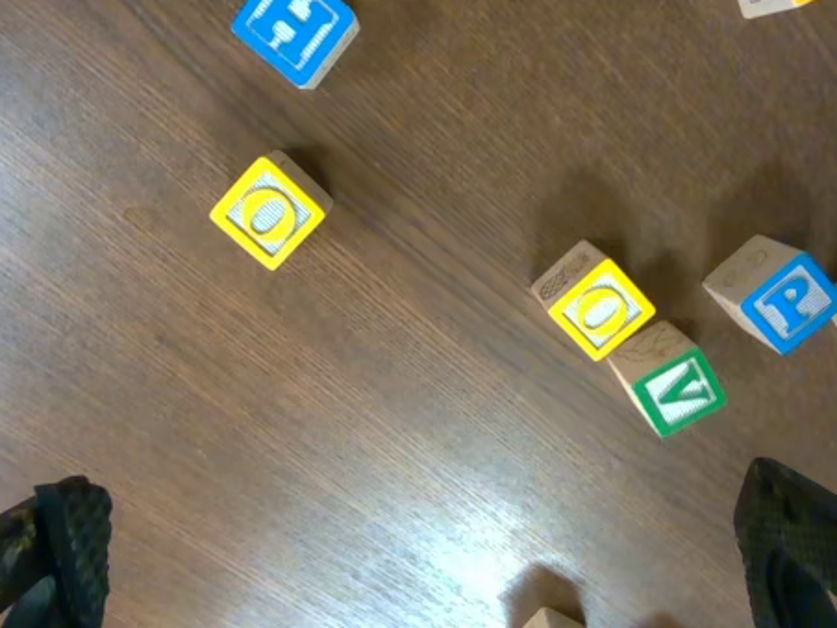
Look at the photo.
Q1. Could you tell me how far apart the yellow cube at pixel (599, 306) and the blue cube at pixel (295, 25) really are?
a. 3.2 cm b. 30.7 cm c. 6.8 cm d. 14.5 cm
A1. d

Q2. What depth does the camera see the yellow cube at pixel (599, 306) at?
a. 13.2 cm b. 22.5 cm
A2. b

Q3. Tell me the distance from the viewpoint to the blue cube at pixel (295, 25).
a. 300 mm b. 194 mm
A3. b

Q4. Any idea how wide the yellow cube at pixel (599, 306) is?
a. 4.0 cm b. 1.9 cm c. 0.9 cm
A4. a

